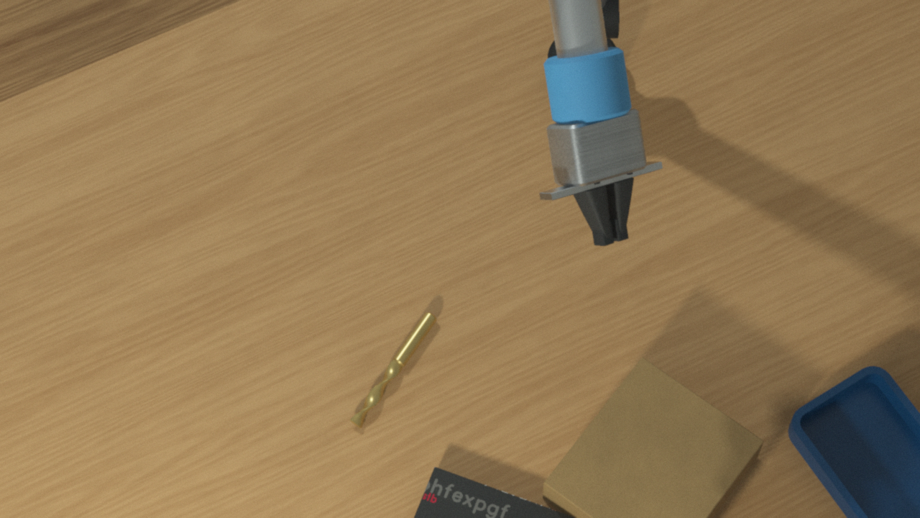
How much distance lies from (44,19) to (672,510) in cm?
142.0

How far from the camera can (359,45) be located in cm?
180.3

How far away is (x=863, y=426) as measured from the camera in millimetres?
1625

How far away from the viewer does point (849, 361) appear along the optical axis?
1653 mm

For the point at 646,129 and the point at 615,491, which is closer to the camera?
the point at 615,491

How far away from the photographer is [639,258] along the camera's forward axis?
1.70m

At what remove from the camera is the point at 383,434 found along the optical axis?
5.369 feet

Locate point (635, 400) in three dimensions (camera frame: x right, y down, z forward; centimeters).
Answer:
(15.2, 12.3, 159.4)

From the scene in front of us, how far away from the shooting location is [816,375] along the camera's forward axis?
1649 mm

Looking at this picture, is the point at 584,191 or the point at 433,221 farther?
the point at 433,221

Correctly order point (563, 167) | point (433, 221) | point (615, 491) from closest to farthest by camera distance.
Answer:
point (563, 167) → point (615, 491) → point (433, 221)

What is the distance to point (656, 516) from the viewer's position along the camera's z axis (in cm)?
155.1

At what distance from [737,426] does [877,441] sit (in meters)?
0.14

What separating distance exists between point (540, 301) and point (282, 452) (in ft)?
0.89

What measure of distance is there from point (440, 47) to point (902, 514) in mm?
623

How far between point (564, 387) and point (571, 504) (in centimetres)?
12.8

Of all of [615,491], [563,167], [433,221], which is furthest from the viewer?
[433,221]

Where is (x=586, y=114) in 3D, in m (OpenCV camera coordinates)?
(0.096, -0.110, 1.397)

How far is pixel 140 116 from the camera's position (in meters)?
1.78

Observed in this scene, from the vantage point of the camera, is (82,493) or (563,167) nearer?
(563,167)

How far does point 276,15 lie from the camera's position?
5.971 feet

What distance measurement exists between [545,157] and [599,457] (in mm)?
321

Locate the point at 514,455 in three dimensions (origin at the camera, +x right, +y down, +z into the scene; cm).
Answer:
(4.8, 17.4, 162.5)
